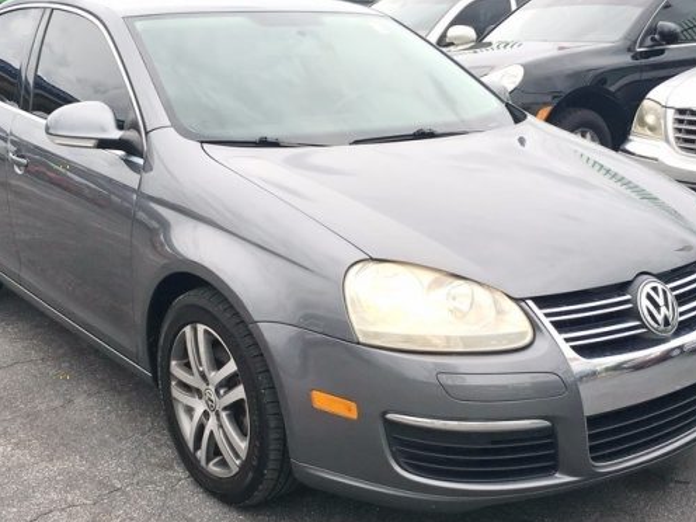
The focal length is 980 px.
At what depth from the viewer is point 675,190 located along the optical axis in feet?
11.4

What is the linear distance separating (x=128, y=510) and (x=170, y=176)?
3.51 ft

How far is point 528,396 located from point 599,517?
0.72 meters

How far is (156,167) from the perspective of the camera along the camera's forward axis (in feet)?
10.5

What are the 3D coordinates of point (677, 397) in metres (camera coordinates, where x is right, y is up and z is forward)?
(0.94, -0.39, 2.79)

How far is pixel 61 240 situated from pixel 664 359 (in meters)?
2.27

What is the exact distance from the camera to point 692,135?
5.85m

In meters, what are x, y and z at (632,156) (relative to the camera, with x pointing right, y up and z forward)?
(1.76, 0.65, 6.12)

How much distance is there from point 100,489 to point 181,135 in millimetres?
1197

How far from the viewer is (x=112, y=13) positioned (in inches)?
149

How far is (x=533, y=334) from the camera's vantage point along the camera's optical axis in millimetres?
2552

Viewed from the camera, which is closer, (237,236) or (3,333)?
(237,236)

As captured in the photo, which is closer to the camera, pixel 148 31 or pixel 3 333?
pixel 148 31

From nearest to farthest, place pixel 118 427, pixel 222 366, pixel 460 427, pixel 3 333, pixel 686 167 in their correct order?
pixel 460 427 < pixel 222 366 < pixel 118 427 < pixel 3 333 < pixel 686 167

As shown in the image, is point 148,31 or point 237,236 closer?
point 237,236

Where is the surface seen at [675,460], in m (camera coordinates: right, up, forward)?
(1.12, -0.69, 3.35)

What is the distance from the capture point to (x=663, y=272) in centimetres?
283

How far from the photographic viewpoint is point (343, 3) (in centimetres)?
447

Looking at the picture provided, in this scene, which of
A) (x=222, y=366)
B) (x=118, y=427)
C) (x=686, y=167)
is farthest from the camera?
(x=686, y=167)

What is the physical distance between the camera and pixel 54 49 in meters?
4.06

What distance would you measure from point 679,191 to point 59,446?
2394 mm

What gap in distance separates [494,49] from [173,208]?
5087 mm

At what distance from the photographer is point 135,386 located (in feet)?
13.2
